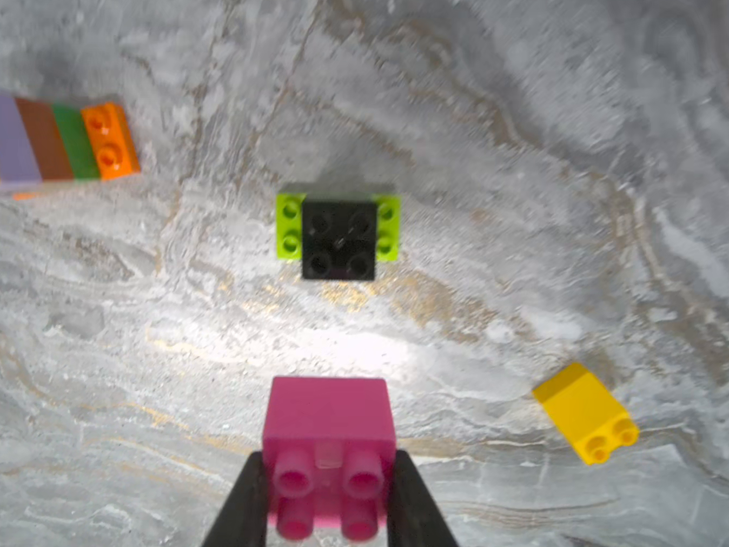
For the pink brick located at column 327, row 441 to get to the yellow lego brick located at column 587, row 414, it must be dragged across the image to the right.
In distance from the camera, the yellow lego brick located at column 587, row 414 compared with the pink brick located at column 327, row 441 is farther.
